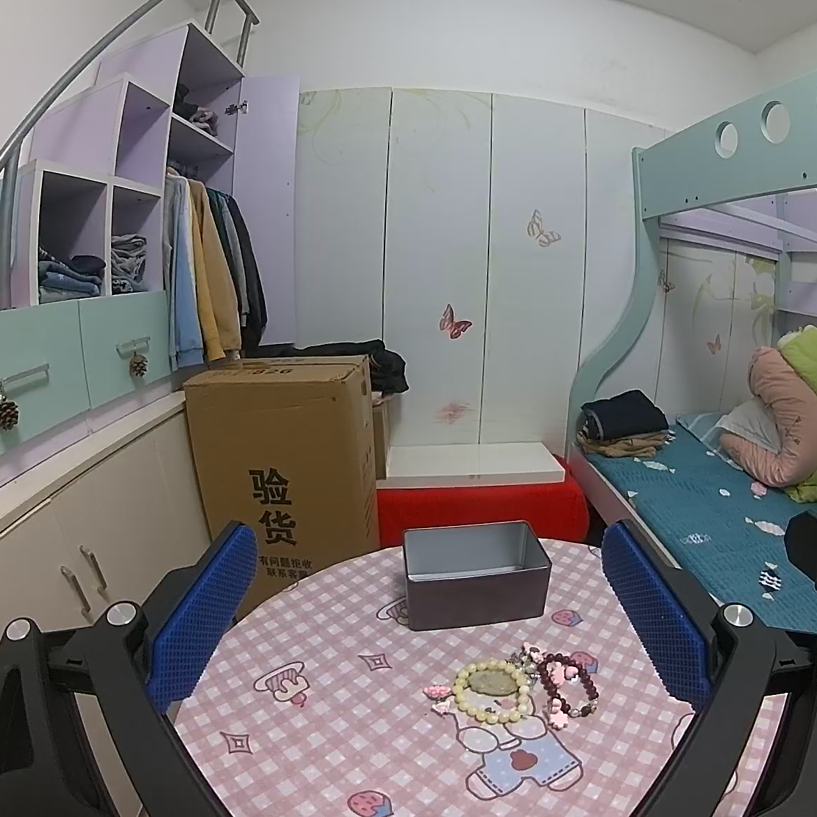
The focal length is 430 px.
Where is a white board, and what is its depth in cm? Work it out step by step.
Position in the image: (437, 225)
Edges: (384, 267), (486, 270)
Size in pixels = √((486 - 384)² + (270 - 267)²) = 102 px
True size ≈ 39.8 cm
Depth = focal length × true size / size in pixels = 430 × 39.8 / 102 = 167.8 cm
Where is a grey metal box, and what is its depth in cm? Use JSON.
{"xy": [448, 587], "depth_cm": 38.4}
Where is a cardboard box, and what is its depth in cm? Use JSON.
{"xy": [282, 432], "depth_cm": 98.6}
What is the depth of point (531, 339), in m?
1.704
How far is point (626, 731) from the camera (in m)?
0.254
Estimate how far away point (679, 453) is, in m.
1.531
